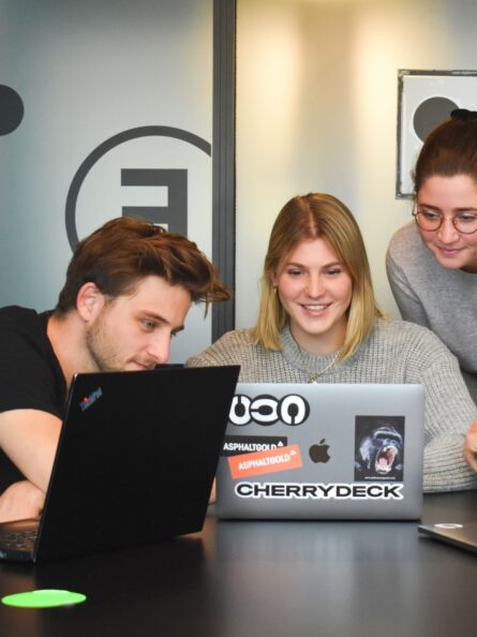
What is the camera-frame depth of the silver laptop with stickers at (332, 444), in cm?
161.9
